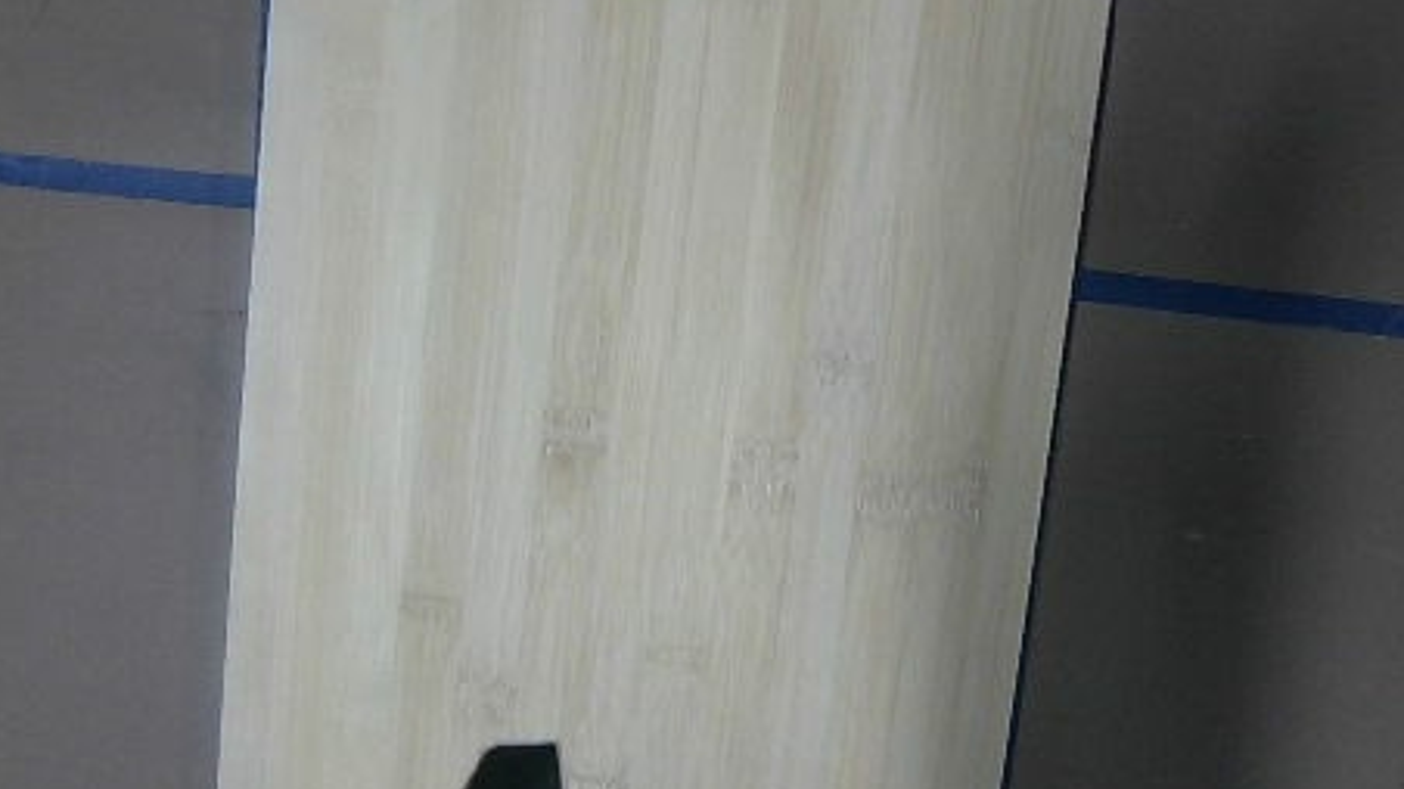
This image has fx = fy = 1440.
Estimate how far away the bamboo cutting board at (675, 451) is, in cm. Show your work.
Actual span ≈ 24.1 cm
Endpoints: (246, 398), (1038, 497)
Span in the image = √((1038 - 246)² + (497 - 398)²) = 798 px
Depth = focal length · actual span / span in the image = 1440 · 24.1 / 798 = 43.5 cm
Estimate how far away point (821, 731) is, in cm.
44.4
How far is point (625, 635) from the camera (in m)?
0.441
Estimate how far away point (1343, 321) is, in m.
0.435
